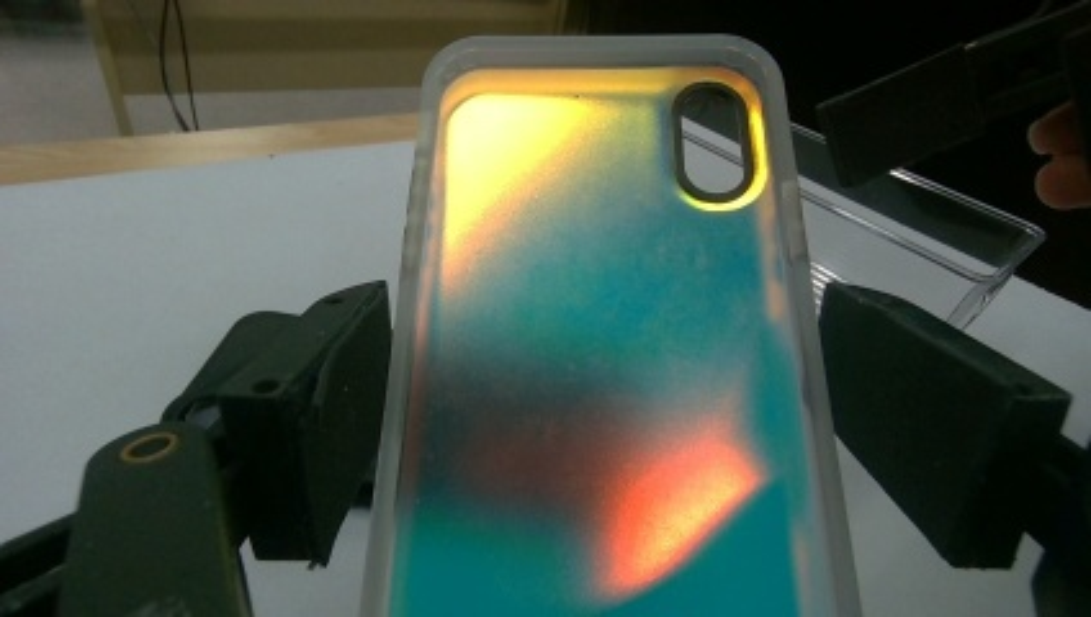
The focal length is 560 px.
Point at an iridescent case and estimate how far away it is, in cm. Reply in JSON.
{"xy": [608, 466], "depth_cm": 8.1}
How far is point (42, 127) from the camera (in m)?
0.926
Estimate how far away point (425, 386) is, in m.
0.086
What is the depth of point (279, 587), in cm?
15.5
